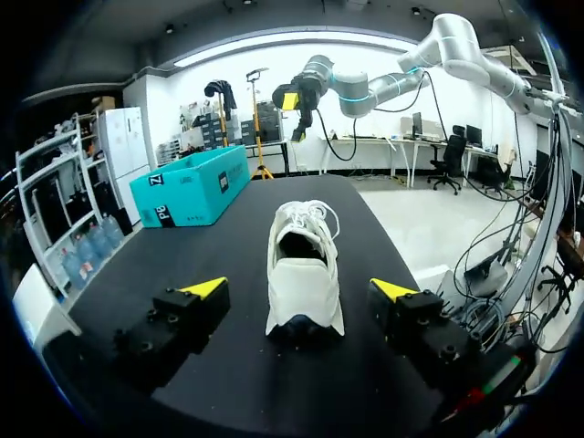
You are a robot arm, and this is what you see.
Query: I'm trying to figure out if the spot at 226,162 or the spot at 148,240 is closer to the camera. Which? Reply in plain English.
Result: Should be the spot at 148,240.
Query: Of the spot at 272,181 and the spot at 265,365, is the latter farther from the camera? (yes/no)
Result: No
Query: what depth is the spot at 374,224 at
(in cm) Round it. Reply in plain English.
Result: Around 41 centimetres.
